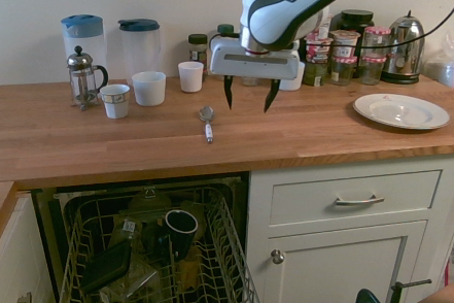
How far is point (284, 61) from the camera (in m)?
0.910
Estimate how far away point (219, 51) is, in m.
0.908
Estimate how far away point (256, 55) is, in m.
0.891
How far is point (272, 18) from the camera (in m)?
0.706
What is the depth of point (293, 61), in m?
0.900
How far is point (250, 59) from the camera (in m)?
0.916
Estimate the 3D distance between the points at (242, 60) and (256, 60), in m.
0.032
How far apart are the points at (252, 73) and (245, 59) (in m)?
0.039
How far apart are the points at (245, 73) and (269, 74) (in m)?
0.053
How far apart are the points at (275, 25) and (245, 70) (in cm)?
23.0
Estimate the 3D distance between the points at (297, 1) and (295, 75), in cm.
27.2
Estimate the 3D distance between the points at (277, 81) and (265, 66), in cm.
5.3
